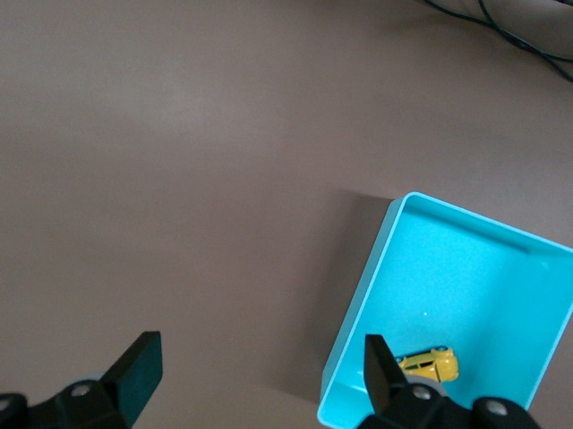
Q1. How would you describe where the yellow beetle car seen at (x=436, y=364) is, relative to the fingers, on all three gripper axes? (Unit: centimetres) Use signs: + is right and up and forward.
A1. [+22.9, -19.5, +31.4]

Q2. Along the tool's pointing axis, how far past the tip is the turquoise bin seen at (x=457, y=279)? (Unit: centimetres)
A2. 34.4

Q3. Please say if the turquoise bin seen at (x=457, y=279) is on the left or right of the tool.
A3. right

